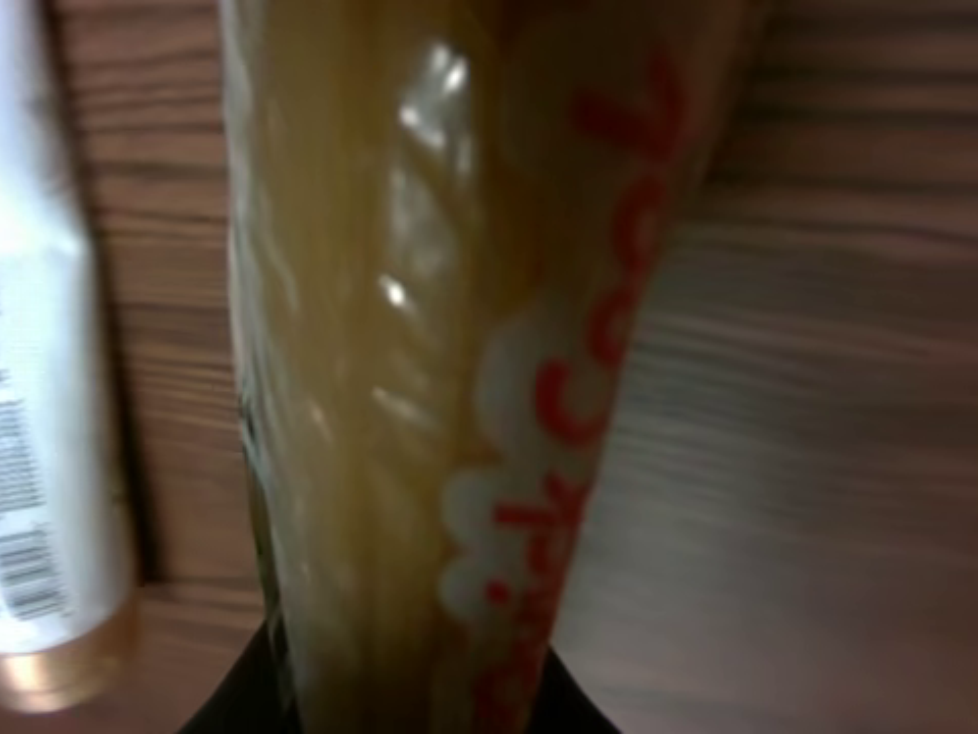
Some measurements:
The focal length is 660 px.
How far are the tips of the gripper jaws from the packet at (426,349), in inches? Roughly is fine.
2
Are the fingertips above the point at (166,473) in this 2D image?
no
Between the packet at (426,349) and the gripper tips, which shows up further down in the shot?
the gripper tips
